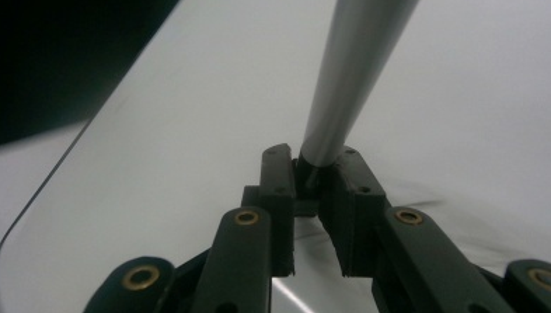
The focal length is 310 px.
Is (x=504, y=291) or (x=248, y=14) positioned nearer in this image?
(x=504, y=291)

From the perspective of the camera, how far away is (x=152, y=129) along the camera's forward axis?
187 millimetres

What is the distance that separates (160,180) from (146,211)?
18mm

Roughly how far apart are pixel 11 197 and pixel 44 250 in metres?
0.178

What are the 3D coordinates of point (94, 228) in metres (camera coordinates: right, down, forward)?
(-0.103, 0.041, 0.175)

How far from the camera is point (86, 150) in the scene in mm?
204

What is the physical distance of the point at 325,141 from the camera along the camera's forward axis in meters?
0.080

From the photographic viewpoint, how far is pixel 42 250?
18.6 centimetres

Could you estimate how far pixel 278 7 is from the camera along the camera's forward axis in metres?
0.194

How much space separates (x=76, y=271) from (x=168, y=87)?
4.64 inches

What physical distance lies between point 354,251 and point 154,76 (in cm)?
18.0

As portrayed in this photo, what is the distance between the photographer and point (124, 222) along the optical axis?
0.553 ft

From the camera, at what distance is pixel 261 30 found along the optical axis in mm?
191

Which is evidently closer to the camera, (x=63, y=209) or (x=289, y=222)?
(x=289, y=222)

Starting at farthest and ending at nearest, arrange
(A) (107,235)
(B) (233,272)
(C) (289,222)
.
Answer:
1. (A) (107,235)
2. (C) (289,222)
3. (B) (233,272)

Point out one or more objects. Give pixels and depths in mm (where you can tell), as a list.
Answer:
- board (195, 125): 178 mm
- marker (349, 62)

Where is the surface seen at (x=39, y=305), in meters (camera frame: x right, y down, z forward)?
(-0.130, 0.082, 0.170)

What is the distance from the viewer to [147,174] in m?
0.176
